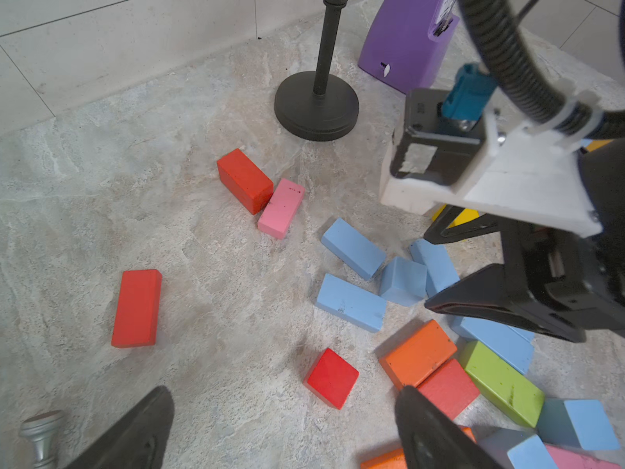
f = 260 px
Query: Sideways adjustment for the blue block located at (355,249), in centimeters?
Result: 6.5 centimeters right
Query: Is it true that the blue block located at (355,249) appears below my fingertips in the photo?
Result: no
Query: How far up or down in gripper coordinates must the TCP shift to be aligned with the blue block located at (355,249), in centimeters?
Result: 2.8 centimeters down
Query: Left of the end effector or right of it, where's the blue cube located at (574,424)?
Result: right
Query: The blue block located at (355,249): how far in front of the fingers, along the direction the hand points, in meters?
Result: 0.155 meters
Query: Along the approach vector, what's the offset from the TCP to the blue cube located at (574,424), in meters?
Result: 0.050 meters
